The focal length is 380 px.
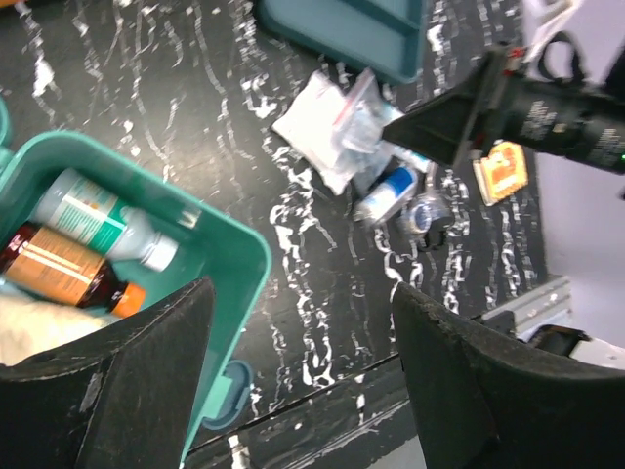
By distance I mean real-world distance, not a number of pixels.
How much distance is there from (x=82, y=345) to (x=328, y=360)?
0.387 meters

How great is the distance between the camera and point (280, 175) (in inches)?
16.02

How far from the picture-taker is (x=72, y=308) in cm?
26.9

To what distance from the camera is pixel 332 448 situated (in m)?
0.446

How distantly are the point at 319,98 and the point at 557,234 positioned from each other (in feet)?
1.866

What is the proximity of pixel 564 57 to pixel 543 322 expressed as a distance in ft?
1.534

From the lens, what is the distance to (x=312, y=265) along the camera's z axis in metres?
0.429

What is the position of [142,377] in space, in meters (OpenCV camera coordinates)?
(-0.037, 0.032, 0.087)

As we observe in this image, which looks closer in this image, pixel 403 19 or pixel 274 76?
pixel 274 76

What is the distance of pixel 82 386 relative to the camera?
64mm

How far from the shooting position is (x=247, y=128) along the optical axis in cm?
38.7

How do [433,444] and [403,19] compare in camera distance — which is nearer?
[433,444]

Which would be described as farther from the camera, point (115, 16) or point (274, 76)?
point (274, 76)

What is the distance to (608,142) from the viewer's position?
29.7cm

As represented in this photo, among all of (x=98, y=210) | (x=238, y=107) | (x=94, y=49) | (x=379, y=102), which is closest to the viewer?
(x=98, y=210)

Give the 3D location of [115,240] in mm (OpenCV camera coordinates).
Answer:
(-143, 3, 287)

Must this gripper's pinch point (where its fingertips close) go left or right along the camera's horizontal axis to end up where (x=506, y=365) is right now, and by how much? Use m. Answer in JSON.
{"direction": "right", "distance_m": 0.037}

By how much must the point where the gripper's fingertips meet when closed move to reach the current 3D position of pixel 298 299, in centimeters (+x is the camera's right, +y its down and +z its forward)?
(-0.6, 4.9, 27.0)

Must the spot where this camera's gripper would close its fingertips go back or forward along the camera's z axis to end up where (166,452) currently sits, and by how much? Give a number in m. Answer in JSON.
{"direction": "back", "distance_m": 0.048}

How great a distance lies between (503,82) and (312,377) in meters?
0.343

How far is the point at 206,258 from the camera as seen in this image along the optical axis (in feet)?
1.182

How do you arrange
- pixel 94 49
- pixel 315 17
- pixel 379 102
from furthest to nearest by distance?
pixel 379 102
pixel 315 17
pixel 94 49

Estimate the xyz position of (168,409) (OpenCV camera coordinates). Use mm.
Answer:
(-37, 47, 103)

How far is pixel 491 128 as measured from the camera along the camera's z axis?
321mm

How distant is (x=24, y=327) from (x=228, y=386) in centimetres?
13.7

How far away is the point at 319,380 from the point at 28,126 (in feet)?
1.209

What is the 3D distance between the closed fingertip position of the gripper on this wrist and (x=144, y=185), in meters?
0.152
